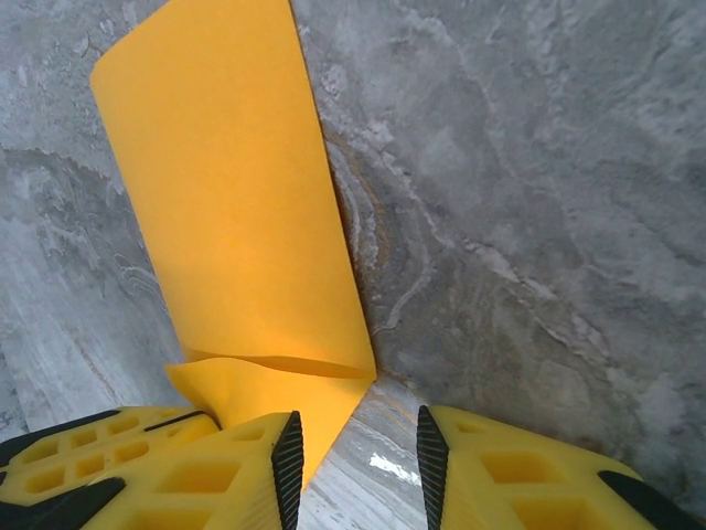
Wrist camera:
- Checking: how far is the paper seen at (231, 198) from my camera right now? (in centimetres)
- 12 centimetres
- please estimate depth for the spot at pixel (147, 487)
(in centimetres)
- 6 centimetres
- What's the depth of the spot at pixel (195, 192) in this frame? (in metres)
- 0.13 metres
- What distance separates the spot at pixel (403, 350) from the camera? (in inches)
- 4 inches
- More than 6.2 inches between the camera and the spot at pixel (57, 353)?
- yes
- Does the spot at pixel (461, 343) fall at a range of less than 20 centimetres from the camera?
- yes
